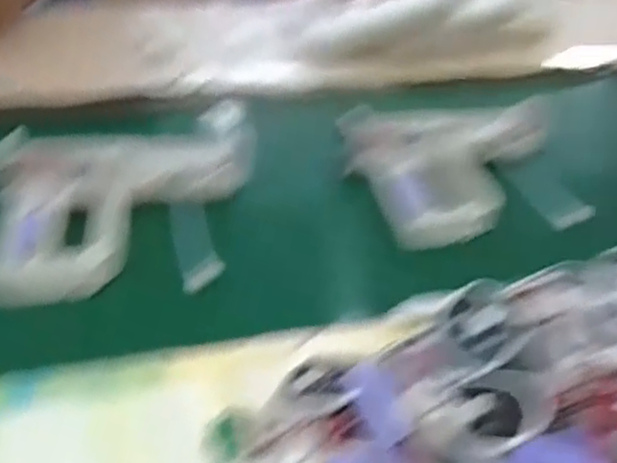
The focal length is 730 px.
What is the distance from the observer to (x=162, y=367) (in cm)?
48.0

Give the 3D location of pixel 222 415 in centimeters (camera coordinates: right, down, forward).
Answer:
(-5.3, 11.2, 44.1)

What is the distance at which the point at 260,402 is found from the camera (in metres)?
0.453

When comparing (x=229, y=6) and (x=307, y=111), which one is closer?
(x=307, y=111)

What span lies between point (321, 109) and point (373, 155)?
0.069m

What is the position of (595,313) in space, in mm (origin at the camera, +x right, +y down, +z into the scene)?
(177, 51, 453)

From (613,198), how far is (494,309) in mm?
354

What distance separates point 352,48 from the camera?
38.63 inches

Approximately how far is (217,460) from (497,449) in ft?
0.514

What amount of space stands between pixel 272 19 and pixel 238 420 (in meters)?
0.861

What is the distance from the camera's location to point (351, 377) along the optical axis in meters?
0.438

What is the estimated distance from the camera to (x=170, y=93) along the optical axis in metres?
0.829

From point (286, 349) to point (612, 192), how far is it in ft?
1.419

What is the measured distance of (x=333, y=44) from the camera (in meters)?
0.973

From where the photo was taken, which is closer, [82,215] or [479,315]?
[479,315]

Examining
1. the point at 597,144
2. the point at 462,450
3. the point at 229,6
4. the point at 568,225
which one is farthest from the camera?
the point at 229,6

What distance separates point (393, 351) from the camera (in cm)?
43.5

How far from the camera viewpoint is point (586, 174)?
781 millimetres

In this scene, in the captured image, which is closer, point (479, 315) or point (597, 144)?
point (479, 315)

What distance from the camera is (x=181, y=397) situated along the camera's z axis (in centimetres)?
45.4

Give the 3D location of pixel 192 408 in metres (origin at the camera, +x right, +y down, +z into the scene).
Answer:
(-0.072, 0.109, 0.447)

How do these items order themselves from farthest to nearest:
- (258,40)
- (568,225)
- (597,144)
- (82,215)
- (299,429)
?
(258,40) > (597,144) > (568,225) > (82,215) > (299,429)

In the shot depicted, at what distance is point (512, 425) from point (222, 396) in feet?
0.575
